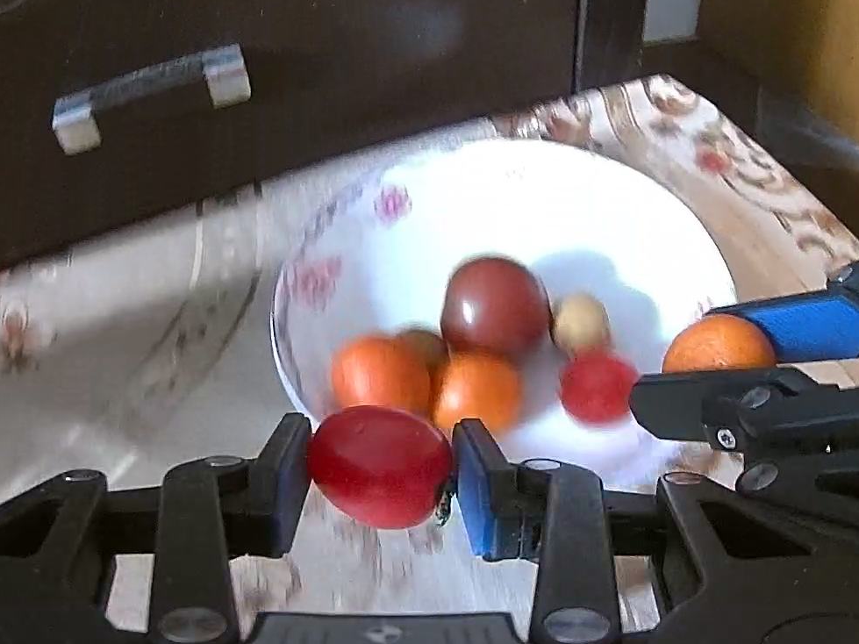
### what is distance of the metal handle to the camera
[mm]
The depth of the metal handle is 272 millimetres.

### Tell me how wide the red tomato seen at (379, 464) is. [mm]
The red tomato seen at (379, 464) measures 31 millimetres across.

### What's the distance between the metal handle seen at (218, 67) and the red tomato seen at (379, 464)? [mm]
As the crow flies, the metal handle seen at (218, 67) to the red tomato seen at (379, 464) is 202 millimetres.

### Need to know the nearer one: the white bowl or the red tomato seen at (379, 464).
Between the white bowl and the red tomato seen at (379, 464), the one that comes first in depth is the red tomato.

